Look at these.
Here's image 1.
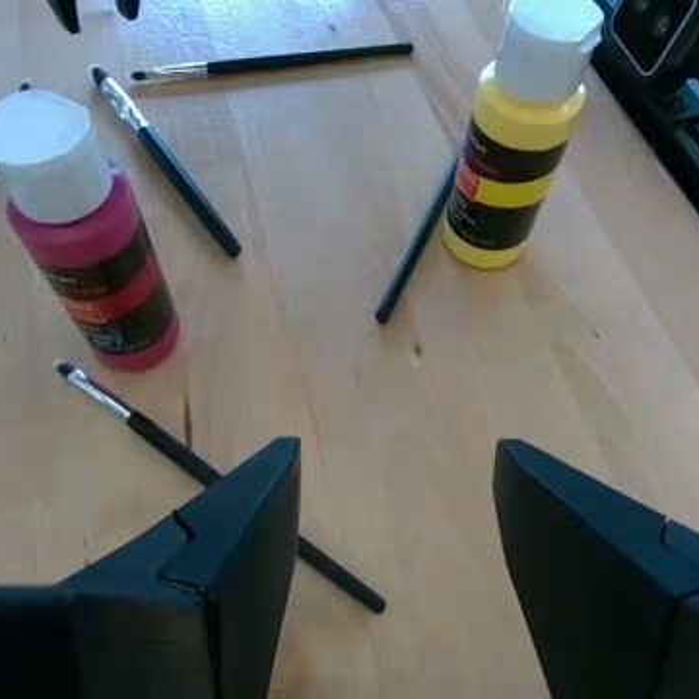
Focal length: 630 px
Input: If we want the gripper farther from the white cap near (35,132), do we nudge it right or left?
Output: right
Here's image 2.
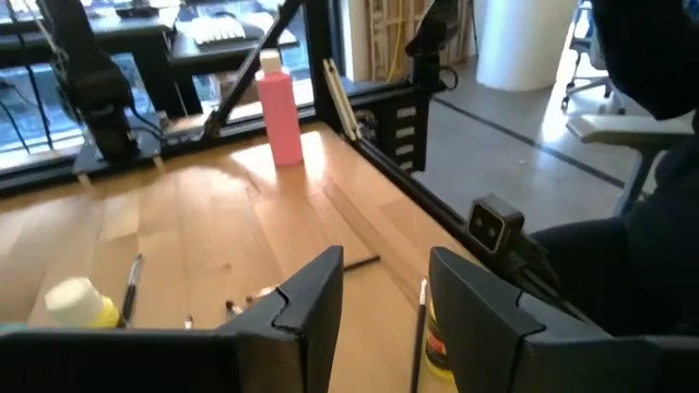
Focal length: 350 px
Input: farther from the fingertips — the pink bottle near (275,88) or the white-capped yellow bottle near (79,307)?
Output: pink bottle
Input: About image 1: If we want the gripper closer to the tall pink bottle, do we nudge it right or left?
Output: left
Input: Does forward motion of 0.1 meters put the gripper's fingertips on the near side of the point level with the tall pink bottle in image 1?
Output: no
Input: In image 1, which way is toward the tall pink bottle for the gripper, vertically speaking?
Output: up
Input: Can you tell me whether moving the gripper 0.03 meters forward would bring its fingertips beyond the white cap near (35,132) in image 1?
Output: no
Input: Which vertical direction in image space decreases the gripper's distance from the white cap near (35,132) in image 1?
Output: up
